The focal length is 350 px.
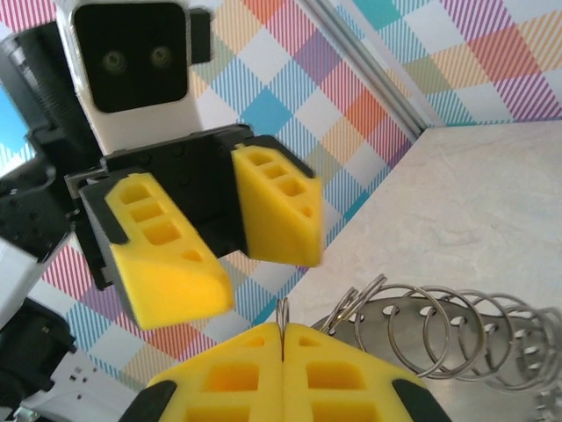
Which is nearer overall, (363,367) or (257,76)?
(363,367)

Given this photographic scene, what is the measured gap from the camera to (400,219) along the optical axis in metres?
0.665

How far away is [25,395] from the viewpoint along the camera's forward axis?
361 mm

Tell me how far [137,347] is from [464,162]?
0.787 meters

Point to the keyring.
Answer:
(439,338)

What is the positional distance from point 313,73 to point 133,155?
0.704 m

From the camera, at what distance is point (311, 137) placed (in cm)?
80.5

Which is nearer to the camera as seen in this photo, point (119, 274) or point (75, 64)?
point (119, 274)

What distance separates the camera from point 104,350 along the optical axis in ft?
2.481

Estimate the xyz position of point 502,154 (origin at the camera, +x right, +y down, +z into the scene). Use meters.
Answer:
(0.382, -0.098, 0.578)

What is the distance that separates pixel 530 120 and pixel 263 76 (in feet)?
1.691

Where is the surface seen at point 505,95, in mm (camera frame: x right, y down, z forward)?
(401, -205, 600)

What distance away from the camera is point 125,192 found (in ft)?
0.429

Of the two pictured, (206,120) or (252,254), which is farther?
(206,120)

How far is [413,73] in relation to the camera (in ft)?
2.396

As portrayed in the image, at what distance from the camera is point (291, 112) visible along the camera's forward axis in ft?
2.558

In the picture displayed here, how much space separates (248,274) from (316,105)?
1.395ft

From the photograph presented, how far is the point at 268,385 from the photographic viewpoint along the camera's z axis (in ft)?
0.202
